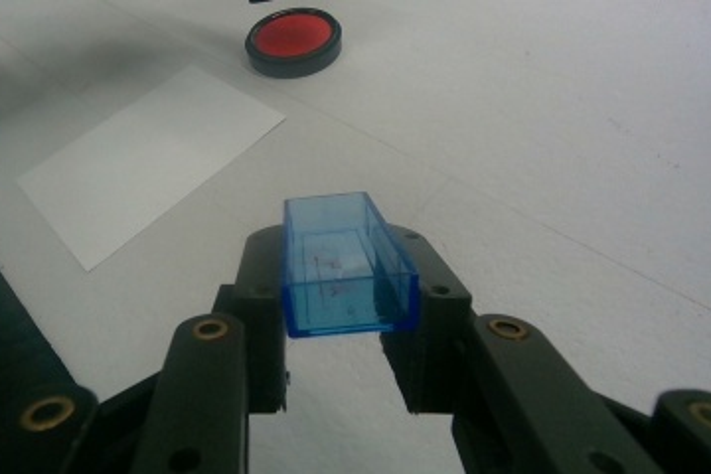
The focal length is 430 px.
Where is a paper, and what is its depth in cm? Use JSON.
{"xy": [121, 174], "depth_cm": 26.5}
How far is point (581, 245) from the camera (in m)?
0.194
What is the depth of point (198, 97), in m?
0.298
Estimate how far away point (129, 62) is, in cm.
33.7
